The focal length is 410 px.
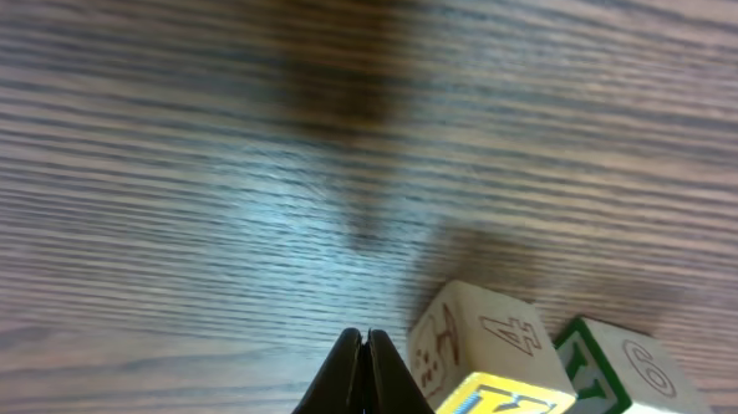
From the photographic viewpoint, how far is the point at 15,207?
100 mm

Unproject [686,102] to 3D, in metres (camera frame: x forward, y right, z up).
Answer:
(0.090, 0.071, 0.023)

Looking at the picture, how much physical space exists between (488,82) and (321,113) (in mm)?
37

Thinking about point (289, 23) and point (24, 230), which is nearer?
point (289, 23)

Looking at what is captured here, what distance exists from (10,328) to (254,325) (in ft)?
0.25

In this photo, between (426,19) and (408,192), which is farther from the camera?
(408,192)

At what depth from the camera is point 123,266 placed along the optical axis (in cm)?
11.2

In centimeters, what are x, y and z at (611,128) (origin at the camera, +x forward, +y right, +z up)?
(9.3, 5.6, 1.8)

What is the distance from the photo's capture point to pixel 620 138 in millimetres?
95

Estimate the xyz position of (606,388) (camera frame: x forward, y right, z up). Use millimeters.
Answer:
(109, 64, -49)

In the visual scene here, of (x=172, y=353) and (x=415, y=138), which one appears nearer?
(x=415, y=138)

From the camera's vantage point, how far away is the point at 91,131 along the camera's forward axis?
0.09 metres

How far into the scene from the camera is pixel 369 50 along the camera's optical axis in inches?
3.25

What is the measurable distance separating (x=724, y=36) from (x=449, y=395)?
9.8 cm

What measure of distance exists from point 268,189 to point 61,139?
48mm

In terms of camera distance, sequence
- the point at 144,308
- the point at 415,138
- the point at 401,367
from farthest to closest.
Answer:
the point at 144,308, the point at 415,138, the point at 401,367

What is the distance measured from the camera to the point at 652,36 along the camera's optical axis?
0.08m

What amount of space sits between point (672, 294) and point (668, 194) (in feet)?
0.13

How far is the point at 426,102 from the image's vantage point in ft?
0.29

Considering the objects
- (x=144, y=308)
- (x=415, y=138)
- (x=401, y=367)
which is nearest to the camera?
(x=401, y=367)

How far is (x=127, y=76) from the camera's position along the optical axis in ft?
0.28

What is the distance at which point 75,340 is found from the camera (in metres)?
0.13

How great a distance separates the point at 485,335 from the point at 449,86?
62 millimetres
